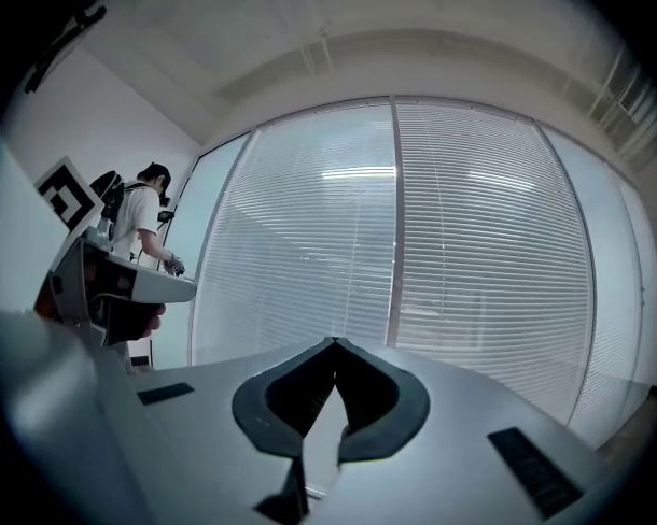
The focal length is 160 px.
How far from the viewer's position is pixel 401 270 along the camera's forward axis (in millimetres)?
504

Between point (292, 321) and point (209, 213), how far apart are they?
93.8cm

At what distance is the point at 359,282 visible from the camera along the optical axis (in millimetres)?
563

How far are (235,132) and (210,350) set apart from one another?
1.874m

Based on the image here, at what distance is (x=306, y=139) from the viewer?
2.727 ft

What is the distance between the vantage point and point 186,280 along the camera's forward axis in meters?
0.150

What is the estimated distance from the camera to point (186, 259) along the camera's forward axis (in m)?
0.937

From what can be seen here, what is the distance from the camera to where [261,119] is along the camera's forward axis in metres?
1.106

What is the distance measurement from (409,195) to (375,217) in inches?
6.45

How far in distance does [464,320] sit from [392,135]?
86.8 cm

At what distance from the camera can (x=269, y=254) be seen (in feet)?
2.306

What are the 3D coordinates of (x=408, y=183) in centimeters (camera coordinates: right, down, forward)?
(31.9, -31.5, 56.7)

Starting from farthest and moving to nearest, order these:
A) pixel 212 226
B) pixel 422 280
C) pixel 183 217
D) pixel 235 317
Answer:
pixel 183 217, pixel 212 226, pixel 235 317, pixel 422 280

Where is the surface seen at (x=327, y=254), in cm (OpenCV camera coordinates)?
(-0.2, -3.1, 62.2)

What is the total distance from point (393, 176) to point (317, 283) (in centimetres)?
53.8

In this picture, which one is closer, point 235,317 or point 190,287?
point 190,287

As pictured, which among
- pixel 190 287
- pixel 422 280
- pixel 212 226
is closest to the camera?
pixel 190 287

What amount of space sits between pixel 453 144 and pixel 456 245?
1.702 ft

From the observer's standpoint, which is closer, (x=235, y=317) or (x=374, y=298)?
(x=374, y=298)

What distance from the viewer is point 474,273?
42.9 cm

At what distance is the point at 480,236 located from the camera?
44.1 centimetres

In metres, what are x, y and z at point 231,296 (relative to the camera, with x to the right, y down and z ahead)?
(-0.473, 0.166, 0.719)

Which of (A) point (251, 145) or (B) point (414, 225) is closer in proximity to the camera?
(B) point (414, 225)
